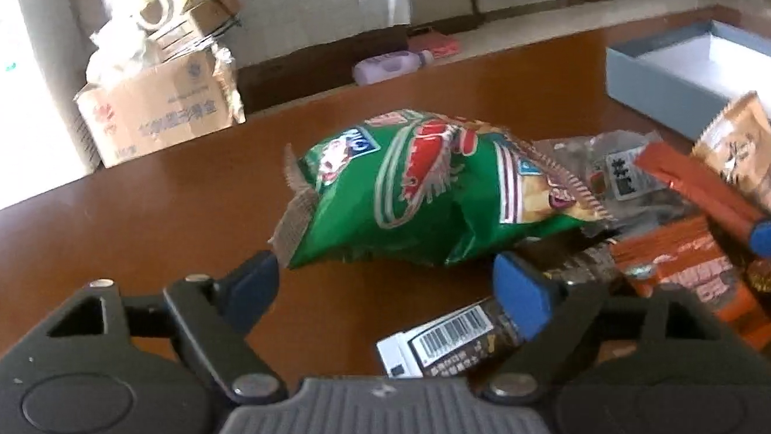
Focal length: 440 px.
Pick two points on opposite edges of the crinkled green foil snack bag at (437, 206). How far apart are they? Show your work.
Real size ≈ 6.5 cm
Edge pixels: (436, 114), (439, 264)
Size in pixels = √((439 - 436)² + (264 - 114)²) = 150 px
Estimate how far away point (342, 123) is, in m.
0.368
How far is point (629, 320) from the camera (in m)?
0.080
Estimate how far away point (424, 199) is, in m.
0.168
